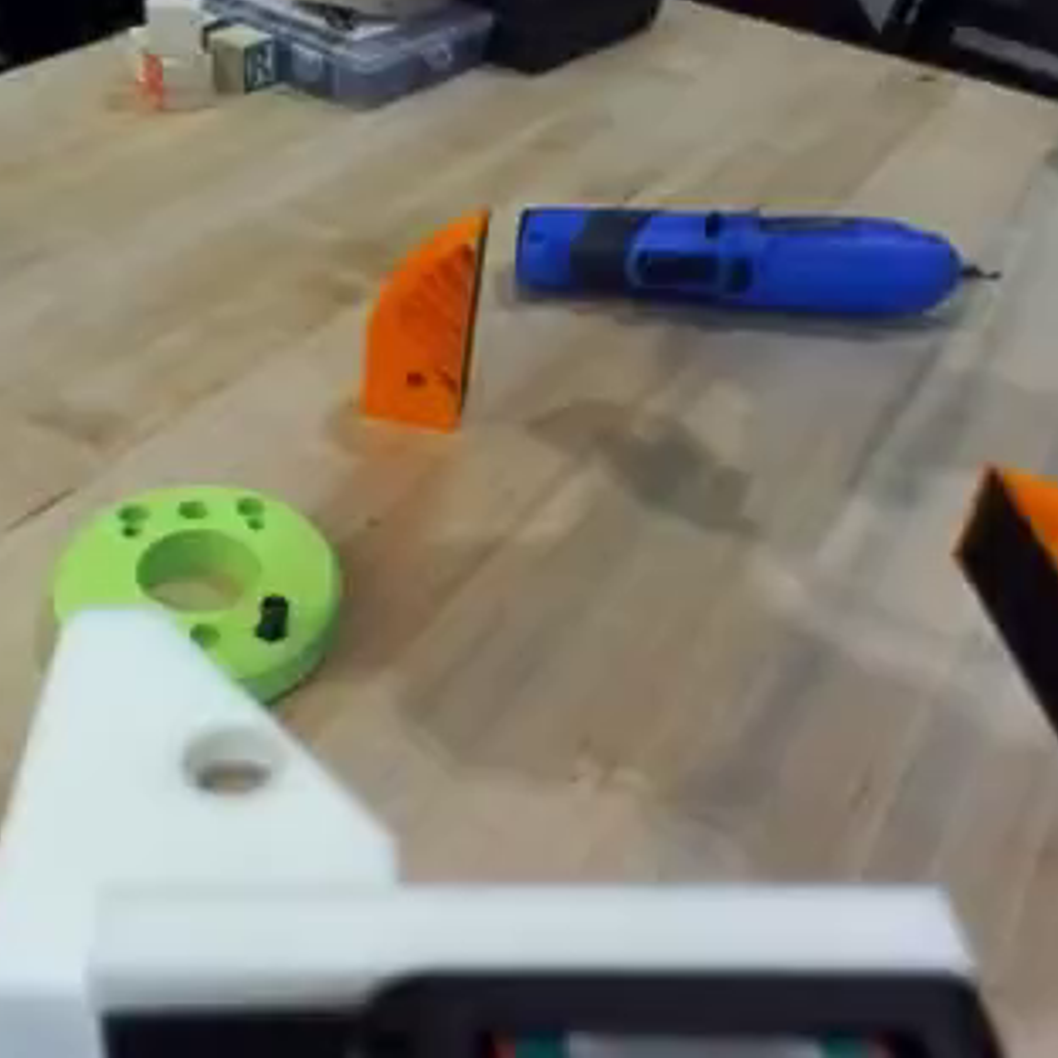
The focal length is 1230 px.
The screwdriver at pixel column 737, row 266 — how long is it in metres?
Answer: Somewhere around 0.219m.
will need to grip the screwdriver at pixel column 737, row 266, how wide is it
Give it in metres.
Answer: I'd estimate 0.044m.
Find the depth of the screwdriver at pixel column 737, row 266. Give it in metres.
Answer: 0.551m.
